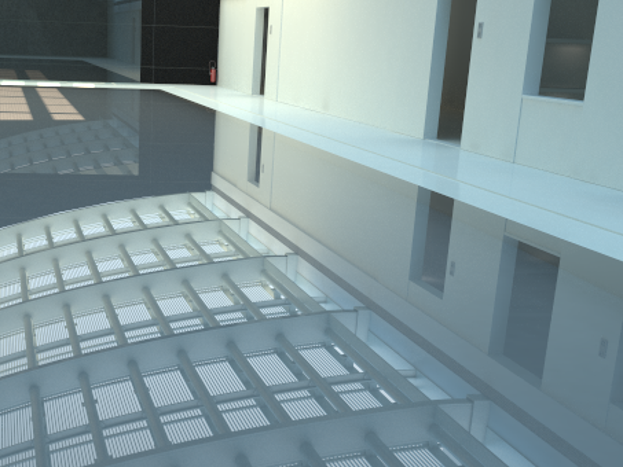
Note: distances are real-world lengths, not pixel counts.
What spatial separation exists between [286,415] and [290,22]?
26.5m

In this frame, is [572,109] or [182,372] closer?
[182,372]

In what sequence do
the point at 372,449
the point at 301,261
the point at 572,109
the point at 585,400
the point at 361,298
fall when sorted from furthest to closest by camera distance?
the point at 572,109, the point at 301,261, the point at 361,298, the point at 585,400, the point at 372,449

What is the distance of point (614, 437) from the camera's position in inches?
205

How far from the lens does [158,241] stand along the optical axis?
9.71 m

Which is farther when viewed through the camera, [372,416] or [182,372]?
[182,372]

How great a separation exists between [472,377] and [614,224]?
5.98 metres

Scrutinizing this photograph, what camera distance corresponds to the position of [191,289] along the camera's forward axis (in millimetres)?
7865

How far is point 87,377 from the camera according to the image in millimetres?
5630

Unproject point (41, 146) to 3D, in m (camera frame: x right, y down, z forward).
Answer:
(-3.82, -1.24, 17.43)

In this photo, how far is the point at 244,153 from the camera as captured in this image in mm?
17751

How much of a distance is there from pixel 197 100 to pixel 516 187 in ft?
59.5

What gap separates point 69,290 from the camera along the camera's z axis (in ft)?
25.0

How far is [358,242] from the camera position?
1016 centimetres

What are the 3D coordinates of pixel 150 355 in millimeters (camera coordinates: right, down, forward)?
(-814, 602, 6112)

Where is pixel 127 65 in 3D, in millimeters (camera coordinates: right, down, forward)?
(-5765, -5140, 38992)

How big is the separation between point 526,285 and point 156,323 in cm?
298

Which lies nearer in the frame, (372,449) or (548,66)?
(372,449)

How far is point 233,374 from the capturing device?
5841 mm

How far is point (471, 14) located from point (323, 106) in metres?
5.64

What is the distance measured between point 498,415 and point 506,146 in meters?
12.7

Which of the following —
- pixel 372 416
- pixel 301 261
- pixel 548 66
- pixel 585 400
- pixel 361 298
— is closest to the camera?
pixel 372 416

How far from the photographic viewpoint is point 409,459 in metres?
4.73
